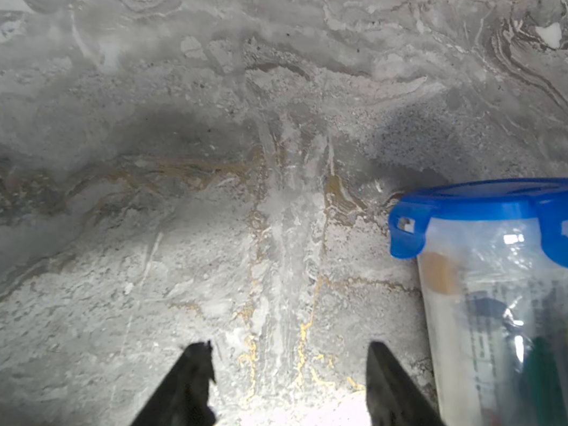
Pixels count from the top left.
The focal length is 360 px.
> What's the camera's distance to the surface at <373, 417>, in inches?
4 inches
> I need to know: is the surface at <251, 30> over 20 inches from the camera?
no
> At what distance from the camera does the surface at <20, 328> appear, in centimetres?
18 centimetres
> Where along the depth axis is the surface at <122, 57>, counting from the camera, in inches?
8 inches
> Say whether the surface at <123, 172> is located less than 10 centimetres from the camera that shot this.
no
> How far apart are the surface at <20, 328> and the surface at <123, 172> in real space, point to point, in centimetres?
8 centimetres
